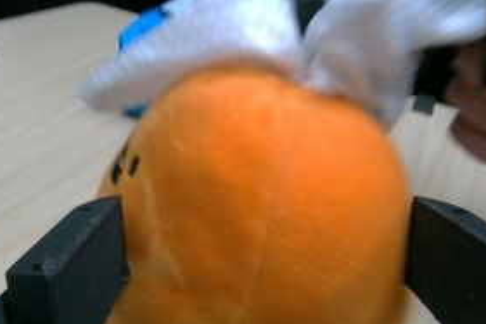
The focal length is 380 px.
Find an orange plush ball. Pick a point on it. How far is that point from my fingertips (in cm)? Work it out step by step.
Where the fingertips would meet: pixel (263, 217), depth ≈ 11.4 cm
Orange plush ball: pixel (255, 177), depth ≈ 9.3 cm
Forward = object depth - fingertip depth = 9.3 - 11.4 = -2.1 cm
Right of the fingertips ≈ -0.4 cm
Down from the fingertips ≈ -1.1 cm
Distance = √(forward² + right² + down²) = √((-2.1)² + (-0.4)² + (-1.1)²) = 2.4 cm
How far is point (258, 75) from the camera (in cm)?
10.4
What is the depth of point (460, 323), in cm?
7.7
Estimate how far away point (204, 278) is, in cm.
9.6
